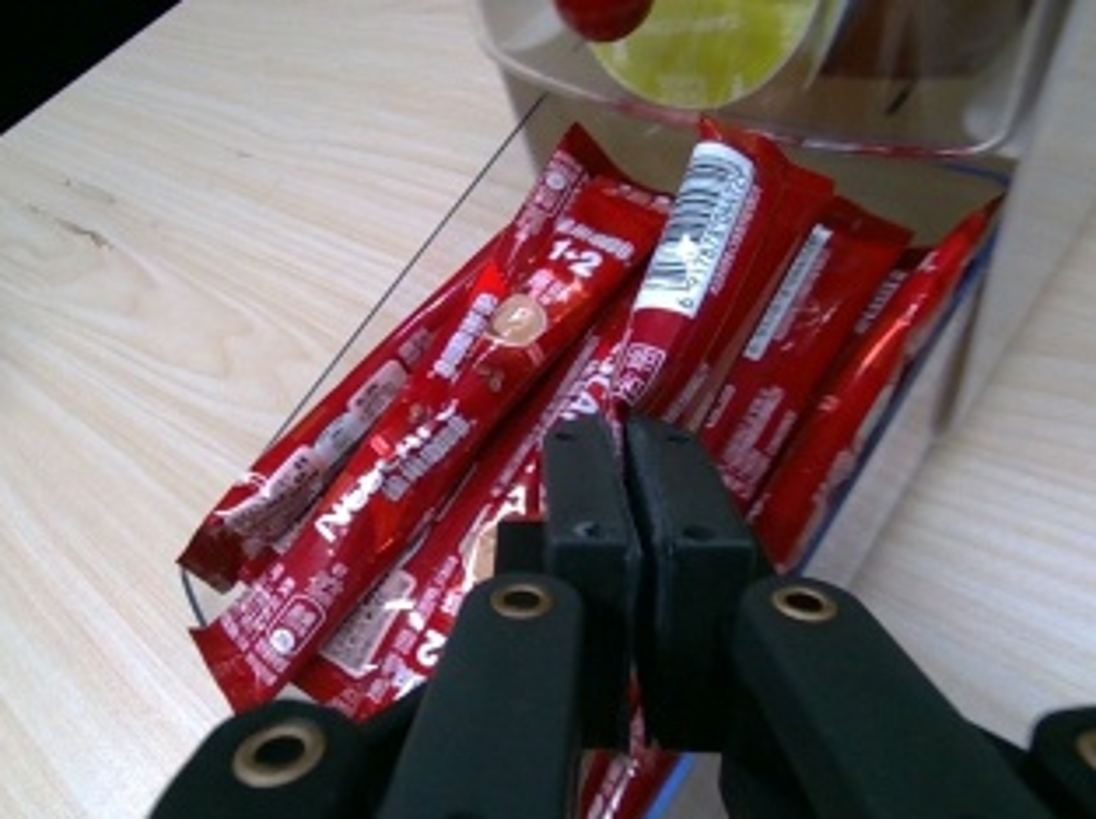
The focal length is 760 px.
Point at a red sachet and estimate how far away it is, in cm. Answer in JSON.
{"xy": [814, 467], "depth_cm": 13.5}
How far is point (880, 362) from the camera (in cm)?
13.8
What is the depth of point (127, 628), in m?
0.246
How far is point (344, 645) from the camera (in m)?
0.165
